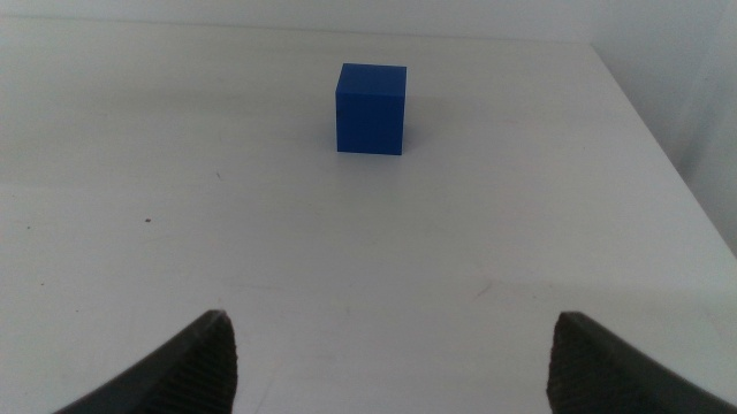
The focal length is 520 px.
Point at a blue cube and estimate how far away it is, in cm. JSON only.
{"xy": [371, 106], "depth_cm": 38.4}
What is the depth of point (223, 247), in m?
0.33
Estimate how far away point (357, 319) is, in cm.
28.7
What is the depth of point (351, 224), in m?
0.35
